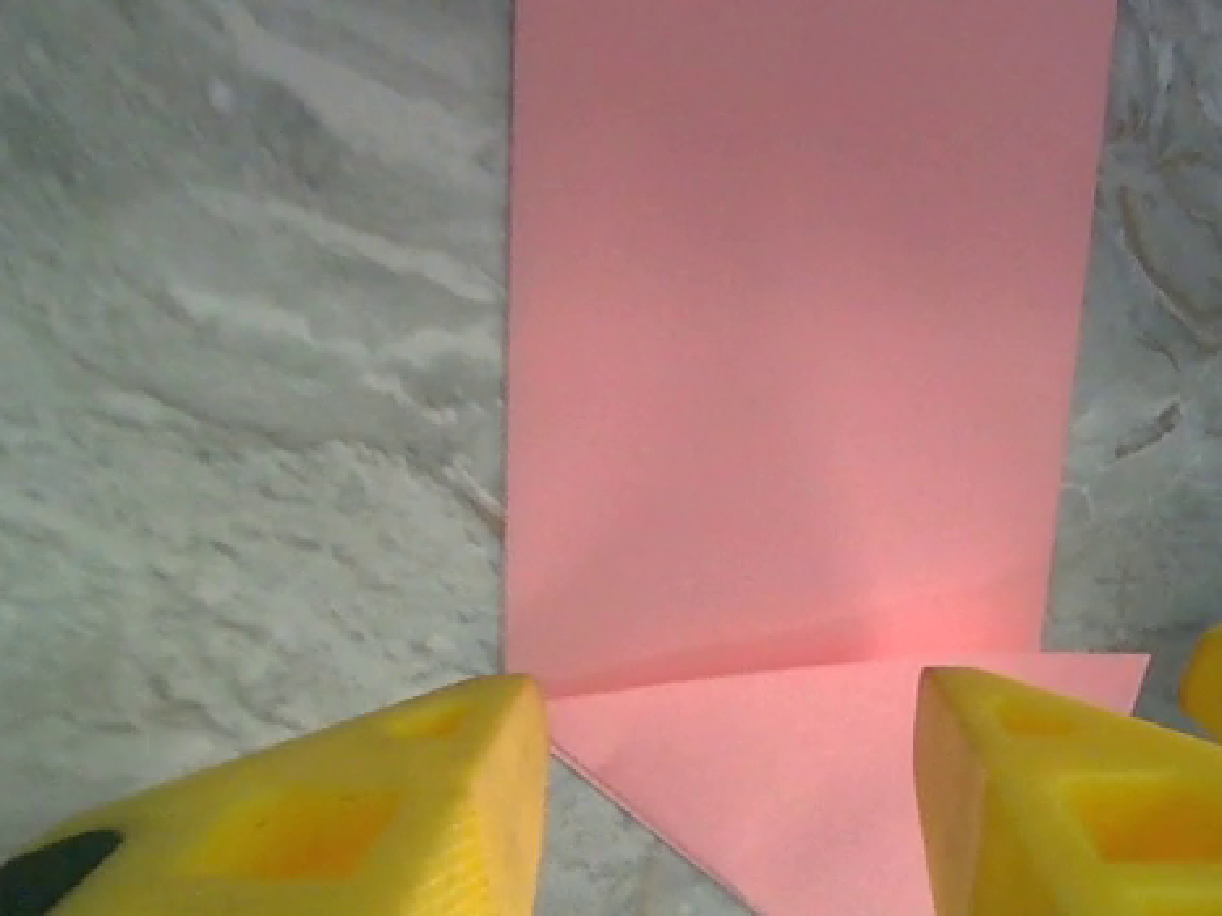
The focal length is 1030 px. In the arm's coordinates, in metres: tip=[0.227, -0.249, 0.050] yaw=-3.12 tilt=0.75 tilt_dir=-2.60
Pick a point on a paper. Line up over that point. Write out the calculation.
Paper: pixel (807, 145)
Where the gripper would land: (524, 610)
Offset right in the image ≈ 0.043 m
Offset up in the image ≈ 0.056 m
Image right, in the arm's axes = (cos(yaw), sin(yaw)) = (cos(-3.12), sin(-3.12)) = (-1.000, -0.022)
Image up, in the arm's axes = (-sin(yaw), cos(yaw)) = (0.022, -1.000)
Move = offset right × image right + offset up × image up = 0.043 × (-1.000, -0.022) + 0.056 × (0.022, -1.000) = (-0.042, -0.057) m
Goal = tip + move = (0.227, -0.249) + (-0.042, -0.057) = (0.185, -0.306) m
Distance to move = √((-0.042)² + (-0.057)²) = 0.071 m
Lined up before the move (within 0.02 m)? 0.071 ≥ 0.02, so no
